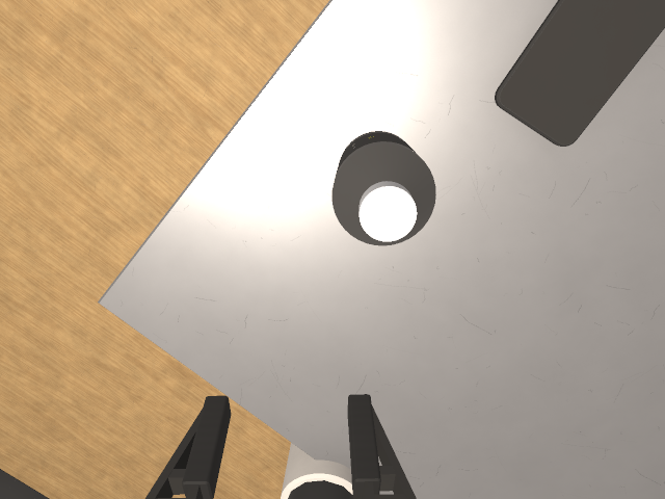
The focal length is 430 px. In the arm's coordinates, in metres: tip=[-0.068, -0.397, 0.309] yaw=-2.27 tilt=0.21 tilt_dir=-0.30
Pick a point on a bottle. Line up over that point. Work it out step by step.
Bottle: at (382, 190)
Spot straight below the gripper: (331, 213)
Offset right in the image ≈ 0.034 m
Offset up in the image ≈ 0.048 m
Image right, in the arm's axes = (cos(yaw), sin(yaw)) = (cos(-2.27), sin(-2.27)) = (-0.644, -0.765)
Image up, in the arm's axes = (-sin(yaw), cos(yaw)) = (0.765, -0.644)
Move = offset right × image right + offset up × image up = 0.034 × (-0.644, -0.765) + 0.048 × (0.765, -0.644) = (0.015, -0.057) m
Goal = tip + move = (-0.068, -0.397) + (0.015, -0.057) = (-0.053, -0.454) m
Distance to move = √(0.015² + (-0.057)²) = 0.059 m
Already lined up (within 0.02 m)? 0.059 ≥ 0.02, so no
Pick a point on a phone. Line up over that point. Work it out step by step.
Phone: at (578, 63)
Spot straight below the gripper: (331, 213)
Offset right in the image ≈ 0.175 m
Offset up in the image ≈ 0.115 m
Image right, in the arm's axes = (cos(yaw), sin(yaw)) = (cos(-2.27), sin(-2.27)) = (-0.644, -0.765)
Image up, in the arm's axes = (-sin(yaw), cos(yaw)) = (0.765, -0.644)
Move = offset right × image right + offset up × image up = 0.175 × (-0.644, -0.765) + 0.115 × (0.765, -0.644) = (-0.025, -0.208) m
Goal = tip + move = (-0.068, -0.397) + (-0.025, -0.208) = (-0.093, -0.605) m
Distance to move = √((-0.025)² + (-0.208)²) = 0.209 m
Already lined up (within 0.02 m)? 0.209 ≥ 0.02, so no
